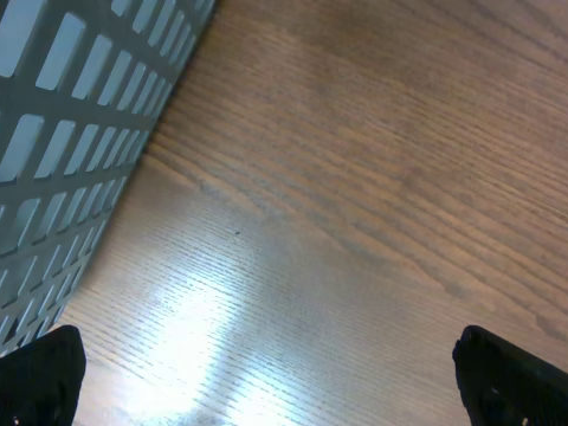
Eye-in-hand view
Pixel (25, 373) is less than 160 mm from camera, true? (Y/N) Y
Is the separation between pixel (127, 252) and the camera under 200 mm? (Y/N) N
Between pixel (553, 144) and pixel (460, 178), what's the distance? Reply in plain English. The segment joining pixel (553, 144) and pixel (460, 178) has a length of 75 mm.
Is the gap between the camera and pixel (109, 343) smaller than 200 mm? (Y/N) N
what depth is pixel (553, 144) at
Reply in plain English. Pixel (553, 144) is at a depth of 311 mm.
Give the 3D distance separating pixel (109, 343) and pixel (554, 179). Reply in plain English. The Euclidean distance from pixel (109, 343) to pixel (554, 179) measures 400 mm.
